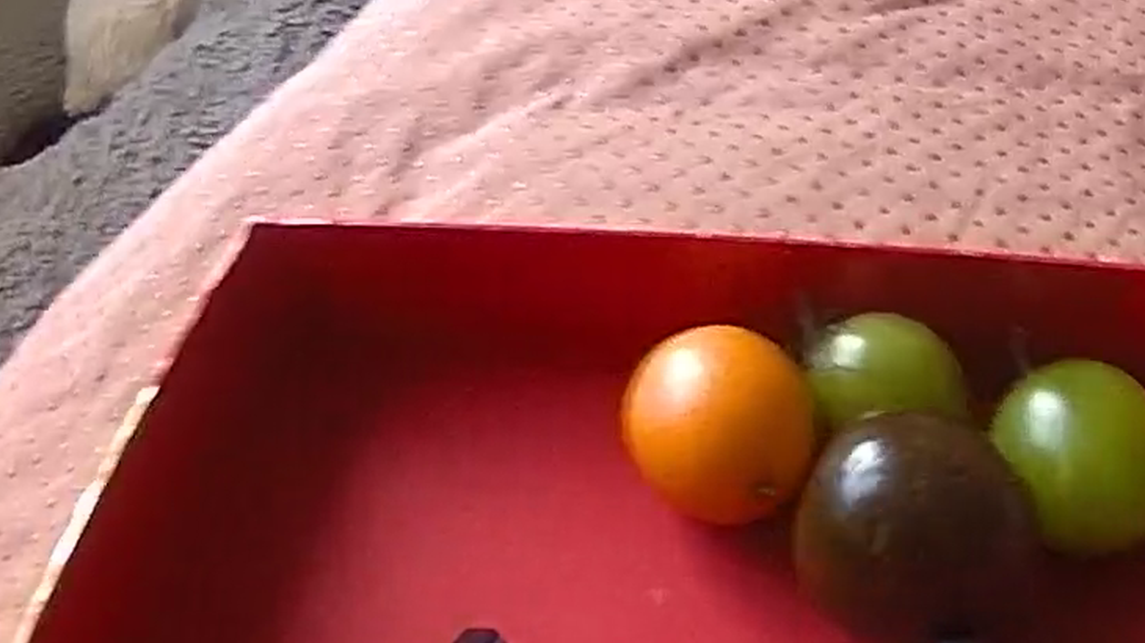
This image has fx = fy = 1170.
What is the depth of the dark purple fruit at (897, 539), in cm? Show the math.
Real size ≈ 3.4 cm
Opposite edges: (804, 586), (1016, 480)
Size in the image = sqrt((1016 - 804)^2 + (586 - 480)^2) = 237 px
Distance = focal length * real size / size in the image = 1170 * 3.4 / 237 = 16.8 cm
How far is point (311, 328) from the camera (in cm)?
21.6
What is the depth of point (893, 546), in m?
0.16
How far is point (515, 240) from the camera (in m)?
0.20
